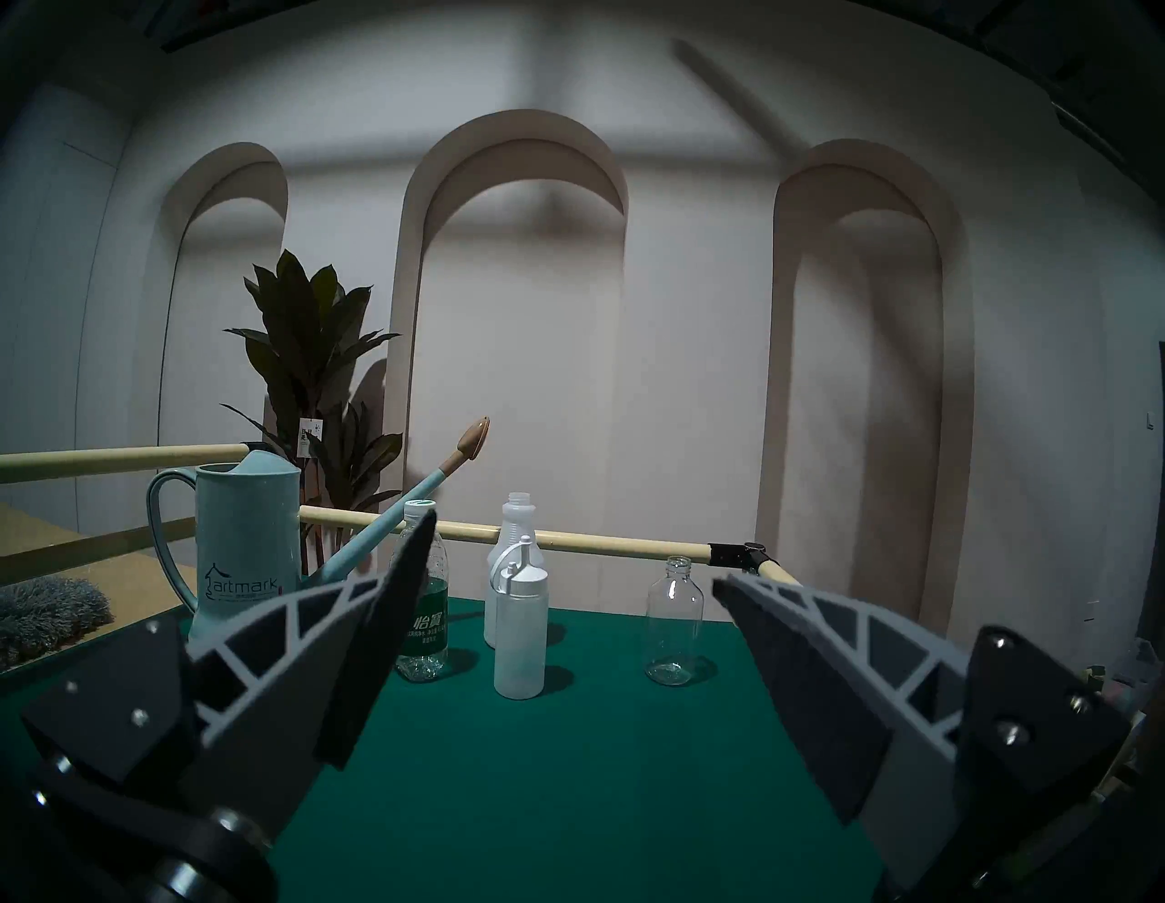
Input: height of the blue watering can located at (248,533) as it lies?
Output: 21 cm
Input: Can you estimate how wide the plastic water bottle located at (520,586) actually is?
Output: 5 cm
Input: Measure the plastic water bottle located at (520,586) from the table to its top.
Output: 14 cm
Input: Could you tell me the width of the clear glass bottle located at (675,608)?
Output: 6 cm
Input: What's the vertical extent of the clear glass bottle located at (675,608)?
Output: 13 cm
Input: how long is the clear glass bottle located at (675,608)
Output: 14 cm
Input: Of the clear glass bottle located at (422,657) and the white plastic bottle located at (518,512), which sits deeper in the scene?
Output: the white plastic bottle
